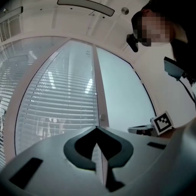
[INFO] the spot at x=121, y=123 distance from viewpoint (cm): 34.4
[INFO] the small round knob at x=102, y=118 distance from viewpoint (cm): 27.2
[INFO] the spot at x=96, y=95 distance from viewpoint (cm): 33.3
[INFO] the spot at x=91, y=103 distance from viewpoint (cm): 30.0
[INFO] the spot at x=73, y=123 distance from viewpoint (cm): 22.5
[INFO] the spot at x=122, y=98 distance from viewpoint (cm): 45.2
